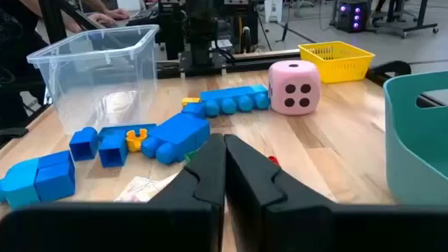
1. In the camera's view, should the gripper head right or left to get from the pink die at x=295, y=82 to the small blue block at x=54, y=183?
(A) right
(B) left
(B) left
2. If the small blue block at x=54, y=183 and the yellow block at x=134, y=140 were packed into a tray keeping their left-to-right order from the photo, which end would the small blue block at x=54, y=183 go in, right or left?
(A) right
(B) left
(B) left
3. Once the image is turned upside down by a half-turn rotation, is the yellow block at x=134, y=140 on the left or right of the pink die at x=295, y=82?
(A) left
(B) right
(B) right
